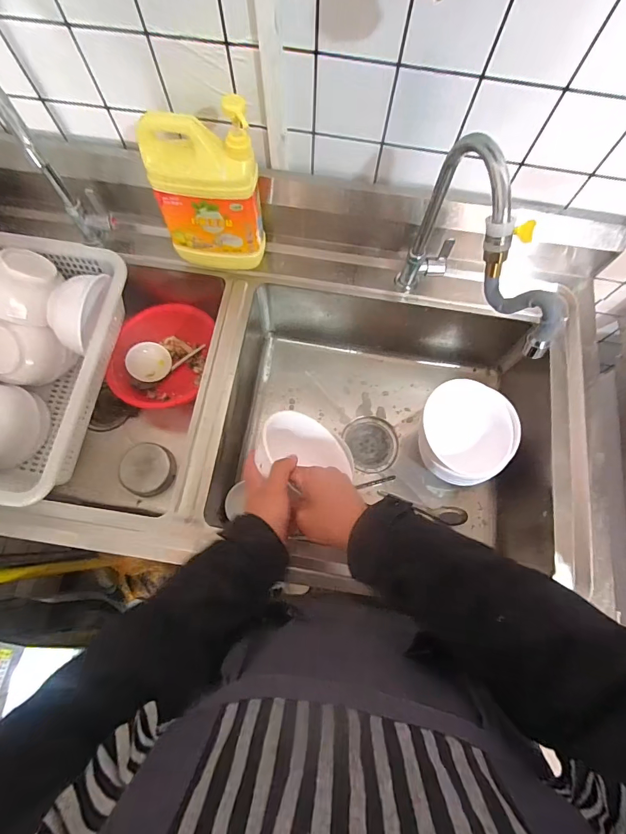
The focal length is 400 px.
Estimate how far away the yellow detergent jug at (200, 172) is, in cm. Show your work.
Endpoints: (223, 96), (258, 267)
Physical span ≈ 24.4 cm
Span in pixels = √((258 - 223)² + (267 - 96)²) = 175 px
Distance = focal length × physical span / span in pixels = 400 × 24.4 / 175 = 55.8 cm
